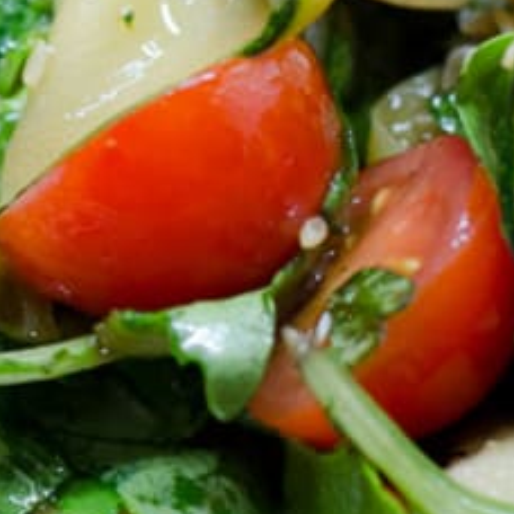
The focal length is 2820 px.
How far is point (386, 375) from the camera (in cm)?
23.6
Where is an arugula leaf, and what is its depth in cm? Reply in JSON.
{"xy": [109, 341], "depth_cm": 24.1}
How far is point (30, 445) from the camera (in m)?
0.247
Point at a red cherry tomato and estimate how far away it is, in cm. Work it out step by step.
Pixel: (181, 190)
Edge pixels: (23, 280), (334, 109)
Span in the image = √((334 − 23)² + (280 − 109)²) = 355 px
Actual span ≈ 3.0 cm
Distance from the camera = focal length × actual span / span in the image = 2820 × 3.0 / 355 = 23.8 cm
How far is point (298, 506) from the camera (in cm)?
24.2
